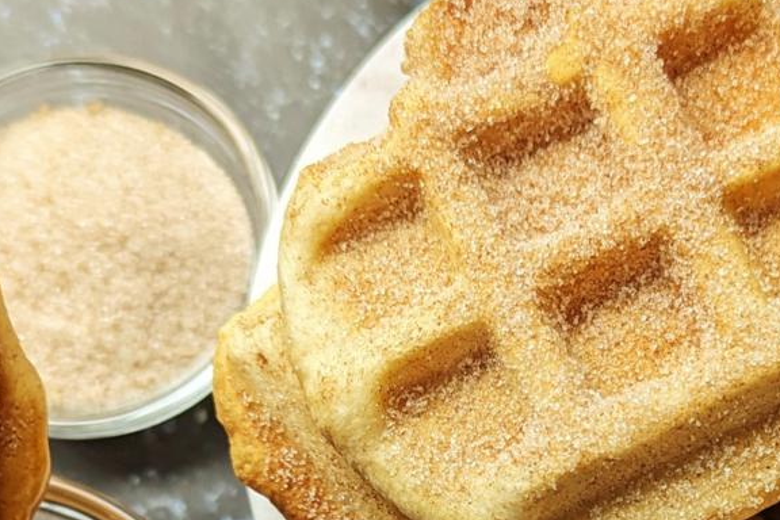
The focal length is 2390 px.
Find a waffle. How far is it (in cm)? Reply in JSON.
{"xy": [601, 252], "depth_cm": 34.0}
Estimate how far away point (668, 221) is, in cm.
33.9
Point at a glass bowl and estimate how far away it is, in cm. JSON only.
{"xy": [114, 90], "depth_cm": 44.0}
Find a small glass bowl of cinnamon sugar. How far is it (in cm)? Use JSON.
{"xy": [106, 225], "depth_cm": 42.6}
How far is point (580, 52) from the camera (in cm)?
34.4
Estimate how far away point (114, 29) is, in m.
0.45
